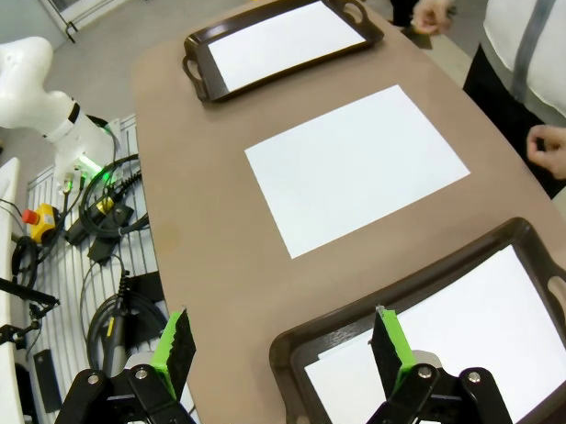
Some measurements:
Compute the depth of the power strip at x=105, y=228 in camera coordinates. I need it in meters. Approximately 0.687 m
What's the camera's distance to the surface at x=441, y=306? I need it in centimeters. Approximately 36.7 cm
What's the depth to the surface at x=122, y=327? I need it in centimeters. Approximately 55.8 cm
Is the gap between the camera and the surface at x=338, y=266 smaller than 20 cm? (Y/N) N
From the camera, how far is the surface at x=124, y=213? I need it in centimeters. Approximately 70.8 cm
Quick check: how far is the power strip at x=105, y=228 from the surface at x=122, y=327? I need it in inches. Approximately 9.7 in
